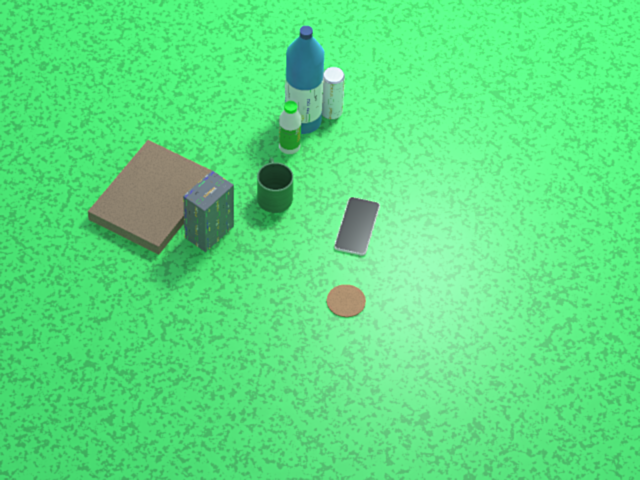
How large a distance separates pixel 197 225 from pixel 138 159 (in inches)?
10.75

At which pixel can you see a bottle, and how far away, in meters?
[305, 78], 4.561 meters

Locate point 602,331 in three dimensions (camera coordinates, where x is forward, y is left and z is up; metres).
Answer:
(4.404, -0.623, -0.202)

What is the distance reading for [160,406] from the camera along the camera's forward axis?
13.947 feet

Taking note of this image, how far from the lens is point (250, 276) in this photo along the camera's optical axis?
14.644 feet

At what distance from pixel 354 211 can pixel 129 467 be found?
83.0cm

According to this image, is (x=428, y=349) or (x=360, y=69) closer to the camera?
(x=428, y=349)

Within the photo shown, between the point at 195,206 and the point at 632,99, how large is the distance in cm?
114.3

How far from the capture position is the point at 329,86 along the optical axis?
465.1cm

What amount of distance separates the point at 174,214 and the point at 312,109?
0.42 meters

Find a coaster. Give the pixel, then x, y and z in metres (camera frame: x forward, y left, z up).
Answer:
(346, 300), at (4.427, -0.059, -0.134)

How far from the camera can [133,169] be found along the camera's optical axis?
459.5 centimetres

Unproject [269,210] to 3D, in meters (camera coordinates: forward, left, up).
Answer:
(4.569, 0.116, 0.068)

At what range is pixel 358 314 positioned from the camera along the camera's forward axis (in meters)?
4.41

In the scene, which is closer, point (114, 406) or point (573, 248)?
point (114, 406)

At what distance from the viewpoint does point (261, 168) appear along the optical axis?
14.917ft

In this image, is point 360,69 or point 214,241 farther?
point 360,69

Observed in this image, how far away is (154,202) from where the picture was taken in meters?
4.54

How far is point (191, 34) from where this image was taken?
4898 millimetres
